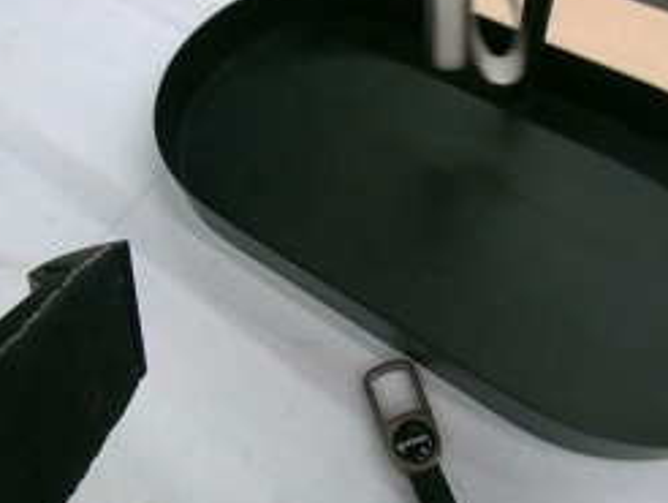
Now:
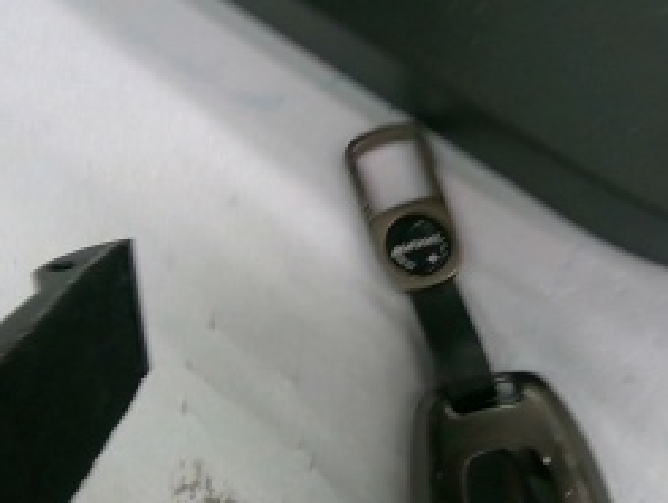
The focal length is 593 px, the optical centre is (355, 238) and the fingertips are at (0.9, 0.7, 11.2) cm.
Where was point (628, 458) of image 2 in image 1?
out of view
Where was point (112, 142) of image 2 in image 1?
[206, 372]
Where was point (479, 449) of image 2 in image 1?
out of view
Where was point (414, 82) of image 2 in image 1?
[402, 335]
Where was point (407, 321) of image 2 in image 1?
[409, 495]
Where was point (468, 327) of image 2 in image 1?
[450, 498]
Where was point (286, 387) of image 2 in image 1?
out of view
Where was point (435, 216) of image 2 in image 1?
[424, 421]
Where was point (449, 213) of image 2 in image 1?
[433, 419]
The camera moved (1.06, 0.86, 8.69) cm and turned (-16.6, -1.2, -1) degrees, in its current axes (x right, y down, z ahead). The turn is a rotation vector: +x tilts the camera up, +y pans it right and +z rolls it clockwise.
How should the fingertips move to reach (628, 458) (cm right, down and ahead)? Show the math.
Match in image 1: out of view, so can't triangulate
Estimated depth ≈ 13.4 cm
Right of the camera = (x - centre x) · depth / focal length = (628 - 355) · 13.4 / 593 = 6.2 cm
Down from the camera = (y - centre y) · depth / focal length = (458 - 238) · 13.4 / 593 = 5.0 cm
From the fingertips = (right, down, depth) - fingertips = (6.2, 5.0, 13.4) - (0.9, 0.7, 11.2) = (5.3, 4.3, 2.2) cm
Between the fingers? no
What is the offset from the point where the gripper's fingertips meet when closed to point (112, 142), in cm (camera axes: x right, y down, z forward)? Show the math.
Match in image 1: (206, 372)
Lens distortion: small
With the camera's turn undone = (206, 372) rotated by (16.6, 1.2, 1) degrees = (222, 195)
Parallax in x = 222 - 112 = 110 px
Pixels from centre = 222 - 355 = -133 px
Depth = (focal length · move right - pixels from centre · move ahead) / parallax = (593 · 1.06 - (-133) · 8.69) / 110 = (628.58 - (-1155.77)) / 110 = 1784.35 / 110 = 16.2 cm
Right of the camera = (x - centre x) · depth / focal length = (112 - 355) · 16.2 / 593 = -6.6 cm
Down from the camera = (y - centre y) · depth / focal length = (142 - 238) · 16.2 / 593 = -2.6 cm
From the fingertips = (right, down, depth) - fingertips = (-6.6, -2.6, 16.2) - (0.9, 0.7, 11.2) = (-7.5, -3.3, 5.0) cm
Between the fingers? no
